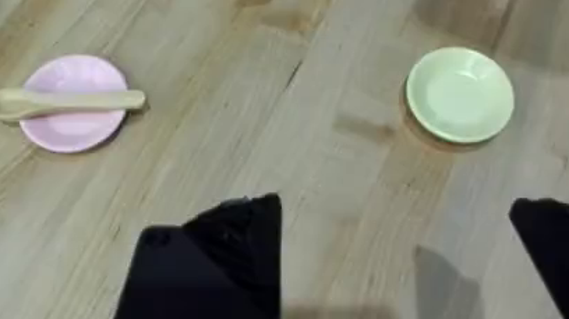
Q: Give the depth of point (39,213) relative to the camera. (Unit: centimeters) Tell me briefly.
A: It's 34.9cm away.
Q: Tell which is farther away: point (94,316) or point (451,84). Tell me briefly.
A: The more distant is point (451,84).
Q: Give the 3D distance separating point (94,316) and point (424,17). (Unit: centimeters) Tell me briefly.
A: Straight line: 33.5cm.
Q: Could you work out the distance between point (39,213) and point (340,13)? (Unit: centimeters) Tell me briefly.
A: Straight line: 27.4cm.
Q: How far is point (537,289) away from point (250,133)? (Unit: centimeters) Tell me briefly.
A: Somewhere around 22.5cm.
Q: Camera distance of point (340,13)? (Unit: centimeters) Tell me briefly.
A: I'd say 41.8cm.
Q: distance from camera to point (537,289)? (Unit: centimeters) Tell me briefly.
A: Estimated at 33.7cm.
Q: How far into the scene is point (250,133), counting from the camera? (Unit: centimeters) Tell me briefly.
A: About 37.6cm from the camera.
